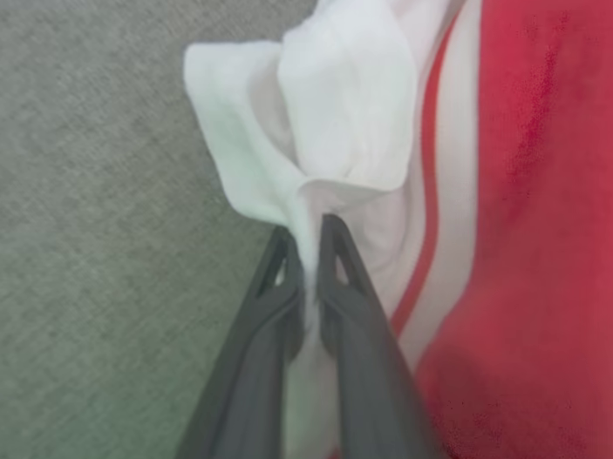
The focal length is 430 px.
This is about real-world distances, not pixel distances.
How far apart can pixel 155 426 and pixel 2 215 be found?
6.1 centimetres

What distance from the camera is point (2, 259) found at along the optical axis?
4.06 inches

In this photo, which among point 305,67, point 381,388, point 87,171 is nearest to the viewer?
point 381,388

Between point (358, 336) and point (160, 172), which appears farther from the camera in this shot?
point (160, 172)

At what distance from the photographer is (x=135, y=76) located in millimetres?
110

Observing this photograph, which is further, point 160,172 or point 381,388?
point 160,172

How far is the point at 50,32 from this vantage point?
110mm

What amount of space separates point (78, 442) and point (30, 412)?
0.013m

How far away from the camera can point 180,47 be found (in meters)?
0.111

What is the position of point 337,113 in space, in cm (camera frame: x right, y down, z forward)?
(0.6, -2.4, 8.9)

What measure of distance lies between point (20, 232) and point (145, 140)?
0.036 m

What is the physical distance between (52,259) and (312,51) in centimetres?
7.7

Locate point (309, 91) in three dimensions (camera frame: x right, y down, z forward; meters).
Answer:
(0.001, -0.028, 0.086)

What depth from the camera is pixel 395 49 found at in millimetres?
90

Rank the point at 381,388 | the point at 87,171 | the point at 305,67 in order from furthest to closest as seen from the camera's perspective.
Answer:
1. the point at 87,171
2. the point at 305,67
3. the point at 381,388

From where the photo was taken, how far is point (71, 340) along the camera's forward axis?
0.336ft

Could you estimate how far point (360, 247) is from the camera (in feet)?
0.324

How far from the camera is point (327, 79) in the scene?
3.40 inches

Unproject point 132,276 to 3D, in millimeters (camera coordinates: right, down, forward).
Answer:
(-41, 11, 105)

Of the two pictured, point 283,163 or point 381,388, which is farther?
point 283,163

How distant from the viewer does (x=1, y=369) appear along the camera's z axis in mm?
101

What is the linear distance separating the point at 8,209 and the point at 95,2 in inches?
2.28

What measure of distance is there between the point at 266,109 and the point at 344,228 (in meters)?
0.030
